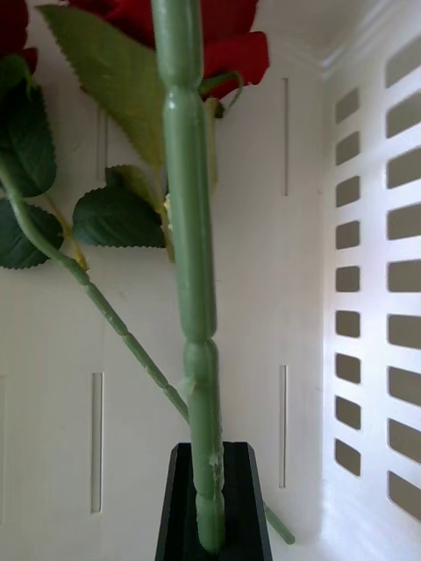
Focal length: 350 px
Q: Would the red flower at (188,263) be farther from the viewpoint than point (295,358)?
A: no
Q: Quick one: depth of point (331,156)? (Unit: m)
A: Point (331,156) is at a depth of 0.207 metres.
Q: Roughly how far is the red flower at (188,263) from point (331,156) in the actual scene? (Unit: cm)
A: The Euclidean distance from the red flower at (188,263) to point (331,156) measures 18.7 centimetres.
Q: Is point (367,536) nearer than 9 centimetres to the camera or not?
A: no
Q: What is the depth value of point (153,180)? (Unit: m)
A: The camera sees point (153,180) at a depth of 0.186 metres.
